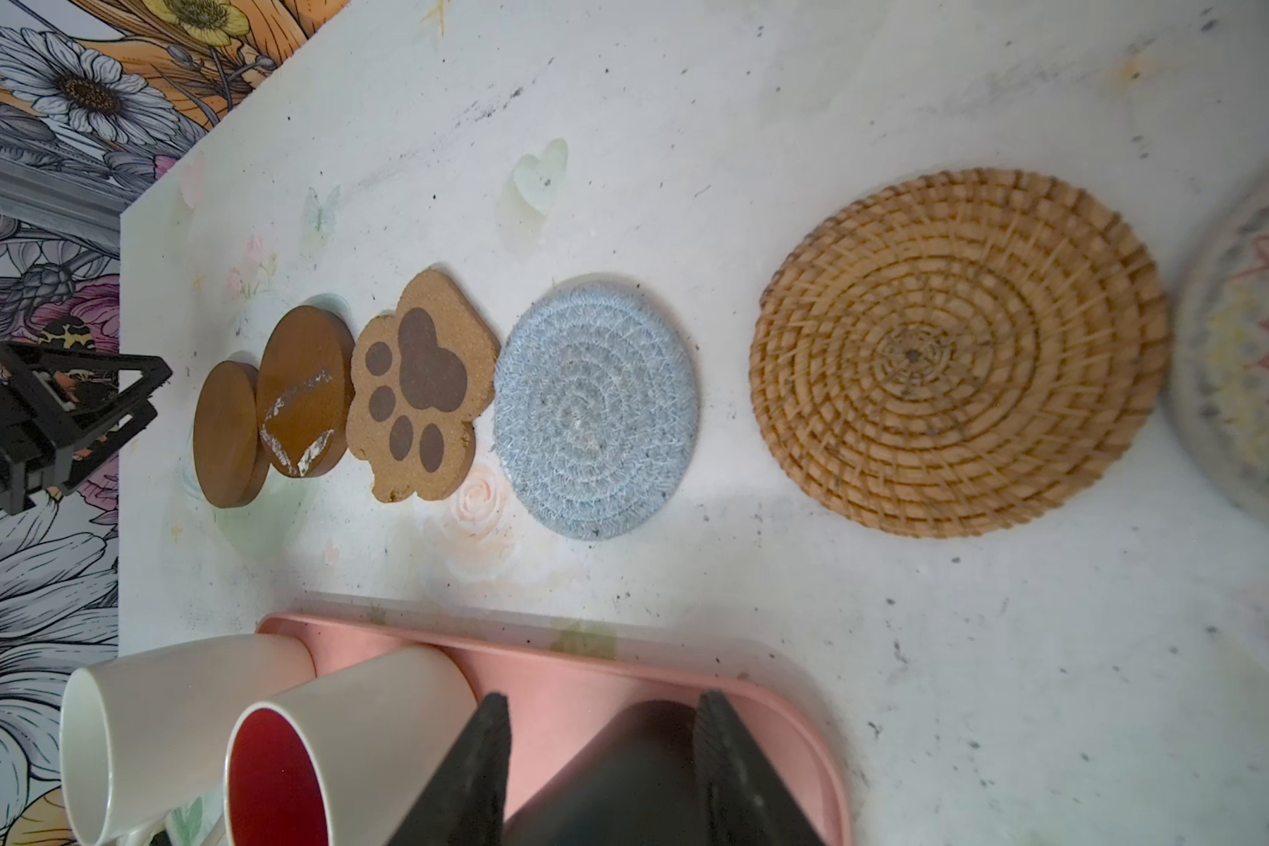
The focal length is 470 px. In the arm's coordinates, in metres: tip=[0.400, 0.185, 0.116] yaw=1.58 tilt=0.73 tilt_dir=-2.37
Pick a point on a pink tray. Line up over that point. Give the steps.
Pink tray: at (565, 691)
Spot straight below the gripper: (737, 597)
Error right in the picture ≈ -0.076 m
Error up in the picture ≈ -0.048 m
Picture right, in the arm's axes = (cos(yaw), sin(yaw)) = (cos(1.58), sin(1.58)) = (-0.009, 1.000)
Picture up, in the arm's axes = (-sin(yaw), cos(yaw)) = (-1.000, -0.009)
Move = error right × picture right + error up × picture up = -0.076 × (-0.009, 1.000) + (-0.048) × (-1.000, -0.009) = (0.049, -0.076) m
Target = tip + move = (0.400, 0.185) + (0.049, -0.076) = (0.449, 0.109) m
Distance to move = √(0.049² + (-0.076)²) = 0.090 m
Lined up already (within 0.02 m)? 0.090 ≥ 0.02, so no
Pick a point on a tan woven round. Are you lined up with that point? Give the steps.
Tan woven round: at (960, 347)
Spot straight below the gripper: (737, 597)
Error right in the picture ≈ 0.071 m
Error up in the picture ≈ 0.080 m
Picture right, in the arm's axes = (cos(yaw), sin(yaw)) = (cos(1.58), sin(1.58)) = (-0.009, 1.000)
Picture up, in the arm's axes = (-sin(yaw), cos(yaw)) = (-1.000, -0.009)
Move = error right × picture right + error up × picture up = 0.071 × (-0.009, 1.000) + 0.080 × (-1.000, -0.009) = (-0.081, 0.070) m
Target = tip + move = (0.400, 0.185) + (-0.081, 0.070) = (0.319, 0.255) m
Distance to move = √((-0.081)² + 0.070²) = 0.107 m
Lined up (within 0.02 m)? 0.107 ≥ 0.02, so no
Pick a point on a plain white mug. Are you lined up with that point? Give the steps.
Plain white mug: at (151, 709)
Spot straight below the gripper: (737, 597)
Error right in the picture ≈ -0.271 m
Error up in the picture ≈ -0.068 m
Picture right, in the arm's axes = (cos(yaw), sin(yaw)) = (cos(1.58), sin(1.58)) = (-0.009, 1.000)
Picture up, in the arm's axes = (-sin(yaw), cos(yaw)) = (-1.000, -0.009)
Move = error right × picture right + error up × picture up = -0.271 × (-0.009, 1.000) + (-0.068) × (-1.000, -0.009) = (0.070, -0.270) m
Target = tip + move = (0.400, 0.185) + (0.070, -0.270) = (0.470, -0.085) m
Distance to move = √(0.070² + (-0.270)²) = 0.279 m
Lined up (within 0.02 m)? 0.279 ≥ 0.02, so no
